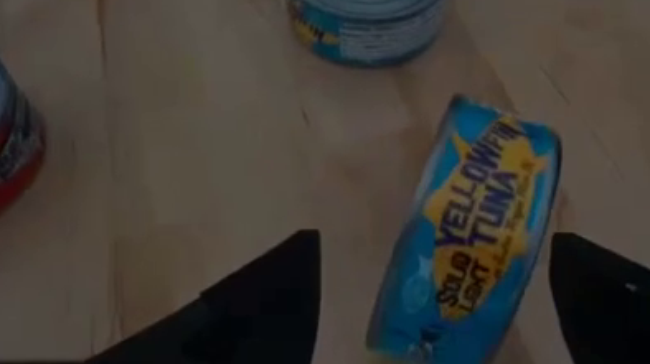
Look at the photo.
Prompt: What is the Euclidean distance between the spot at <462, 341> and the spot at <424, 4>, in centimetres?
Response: Estimated: 16.7 centimetres.

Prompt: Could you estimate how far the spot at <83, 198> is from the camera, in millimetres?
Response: 235 millimetres.

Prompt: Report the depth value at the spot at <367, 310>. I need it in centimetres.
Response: Approximately 20.3 centimetres.

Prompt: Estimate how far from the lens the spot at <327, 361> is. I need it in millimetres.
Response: It's roughly 194 millimetres from the lens.

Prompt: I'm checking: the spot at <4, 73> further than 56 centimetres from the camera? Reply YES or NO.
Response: NO

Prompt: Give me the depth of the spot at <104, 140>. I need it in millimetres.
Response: It's roughly 251 millimetres from the lens.

